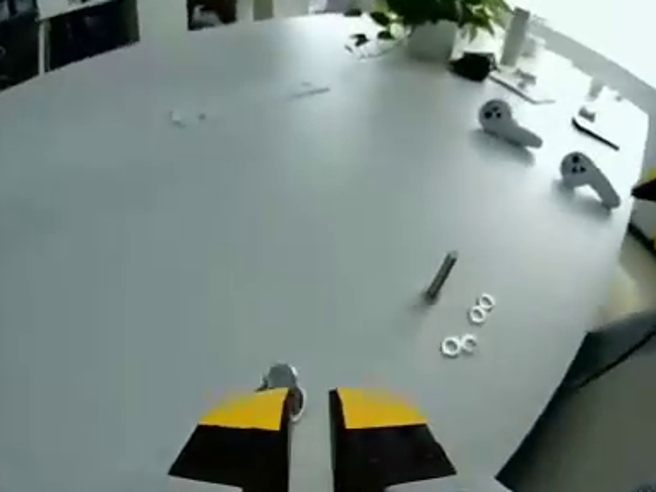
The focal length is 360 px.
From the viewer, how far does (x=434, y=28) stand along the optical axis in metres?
0.813

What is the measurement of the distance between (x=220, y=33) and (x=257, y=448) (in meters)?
1.084

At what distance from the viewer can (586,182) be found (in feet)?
1.591

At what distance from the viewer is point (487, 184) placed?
472 millimetres

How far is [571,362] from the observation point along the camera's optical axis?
0.287 meters

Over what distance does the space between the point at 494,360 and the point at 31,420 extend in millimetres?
395

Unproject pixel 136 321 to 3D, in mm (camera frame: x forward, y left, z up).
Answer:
(274, 162, -66)

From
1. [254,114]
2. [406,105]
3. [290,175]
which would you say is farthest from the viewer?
[406,105]

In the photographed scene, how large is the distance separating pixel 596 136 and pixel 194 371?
0.992 meters

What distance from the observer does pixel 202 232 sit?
353mm

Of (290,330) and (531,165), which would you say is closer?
(290,330)

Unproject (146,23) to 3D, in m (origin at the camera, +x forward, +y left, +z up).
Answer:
(2.058, 1.324, 1.640)

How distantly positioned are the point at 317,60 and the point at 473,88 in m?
0.377

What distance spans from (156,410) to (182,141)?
36.8 centimetres

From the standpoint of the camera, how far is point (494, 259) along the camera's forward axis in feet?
1.220

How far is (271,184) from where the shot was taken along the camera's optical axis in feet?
1.369

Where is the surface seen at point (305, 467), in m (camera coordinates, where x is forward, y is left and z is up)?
(0.217, 0.013, -0.153)

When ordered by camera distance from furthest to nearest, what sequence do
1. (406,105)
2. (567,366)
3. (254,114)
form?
(406,105) → (254,114) → (567,366)

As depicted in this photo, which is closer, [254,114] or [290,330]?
[290,330]

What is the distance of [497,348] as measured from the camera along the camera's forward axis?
29.6 centimetres

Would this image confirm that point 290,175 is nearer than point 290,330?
No

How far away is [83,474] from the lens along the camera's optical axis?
178 mm

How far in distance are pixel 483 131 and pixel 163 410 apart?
2.098 feet
